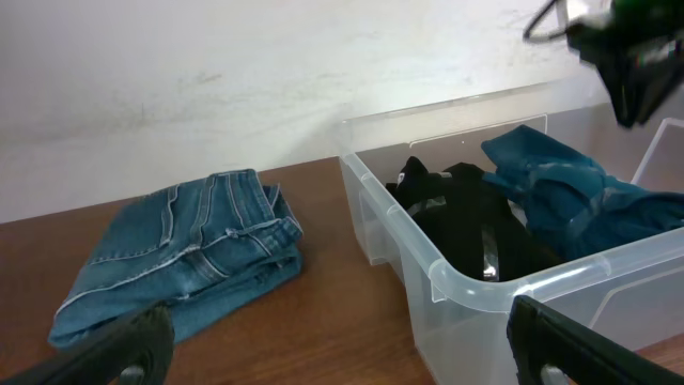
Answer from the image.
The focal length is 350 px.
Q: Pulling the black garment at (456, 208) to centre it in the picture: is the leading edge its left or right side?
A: left
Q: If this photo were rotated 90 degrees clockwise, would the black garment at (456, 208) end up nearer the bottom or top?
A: bottom
